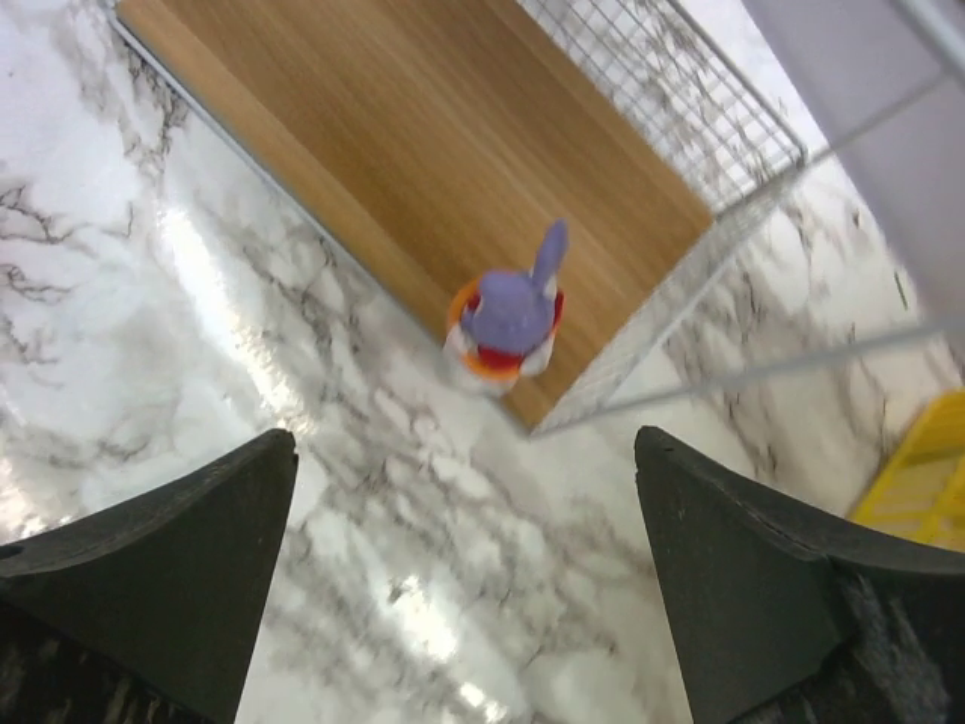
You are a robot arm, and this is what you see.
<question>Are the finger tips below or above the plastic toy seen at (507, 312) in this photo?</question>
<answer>below</answer>
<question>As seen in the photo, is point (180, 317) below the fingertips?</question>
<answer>no</answer>
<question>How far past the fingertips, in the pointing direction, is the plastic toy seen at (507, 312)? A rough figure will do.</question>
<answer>8 centimeters</answer>
